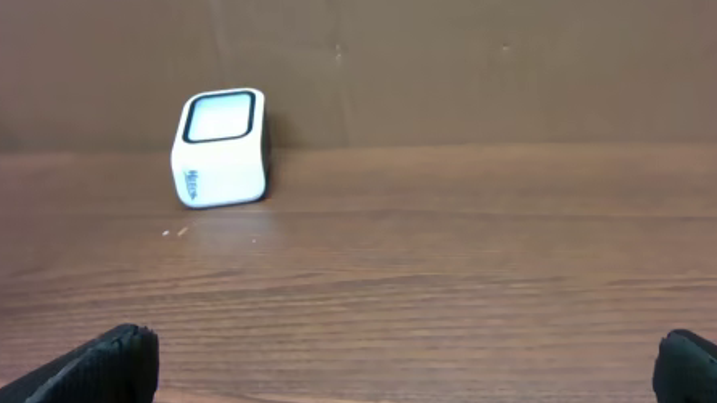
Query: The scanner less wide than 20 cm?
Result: Yes.
